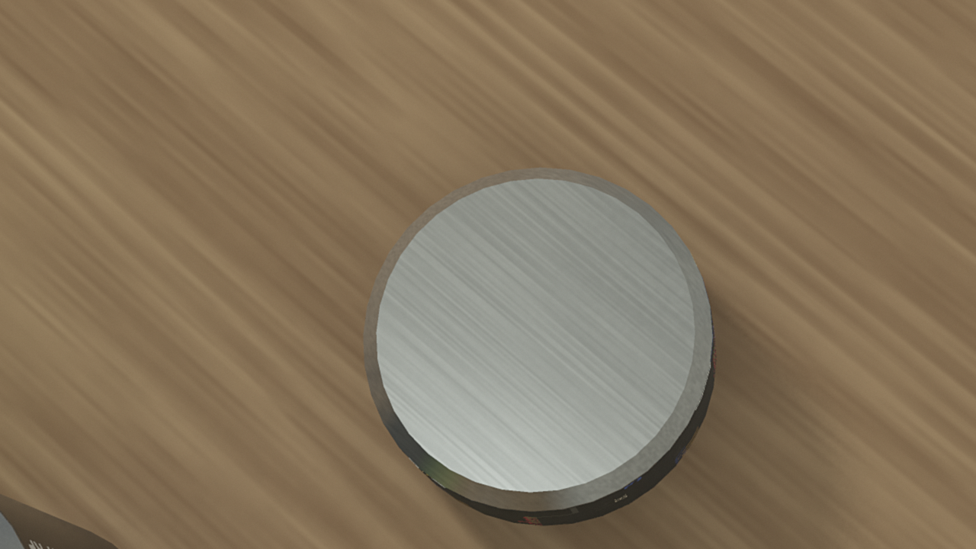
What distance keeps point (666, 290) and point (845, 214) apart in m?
0.06

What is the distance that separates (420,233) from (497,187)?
2.2cm

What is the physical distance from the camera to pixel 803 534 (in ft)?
1.81

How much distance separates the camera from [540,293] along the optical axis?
1.766ft

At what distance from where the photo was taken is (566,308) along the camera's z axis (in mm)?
537

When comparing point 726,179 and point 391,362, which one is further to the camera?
point 726,179

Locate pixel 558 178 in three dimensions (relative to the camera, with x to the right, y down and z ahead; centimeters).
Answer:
(1.7, -2.3, 54.5)

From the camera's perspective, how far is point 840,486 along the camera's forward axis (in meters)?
0.55

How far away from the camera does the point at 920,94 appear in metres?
0.57

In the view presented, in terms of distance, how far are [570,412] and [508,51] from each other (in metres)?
0.11

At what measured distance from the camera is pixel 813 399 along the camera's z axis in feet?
1.83

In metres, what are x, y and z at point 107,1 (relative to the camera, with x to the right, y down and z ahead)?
(-0.104, -0.075, 0.610)

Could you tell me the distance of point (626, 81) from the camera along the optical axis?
58.5cm

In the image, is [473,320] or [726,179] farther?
[726,179]

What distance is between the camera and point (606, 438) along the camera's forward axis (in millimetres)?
528

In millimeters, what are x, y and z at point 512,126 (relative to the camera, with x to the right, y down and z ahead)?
(6, -39, 586)

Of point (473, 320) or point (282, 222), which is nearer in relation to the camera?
point (473, 320)

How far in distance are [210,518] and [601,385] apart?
11.2 cm

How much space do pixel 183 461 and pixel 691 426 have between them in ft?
0.44

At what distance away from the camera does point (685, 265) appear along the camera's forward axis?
0.54 meters

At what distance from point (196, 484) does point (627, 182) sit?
13.6cm
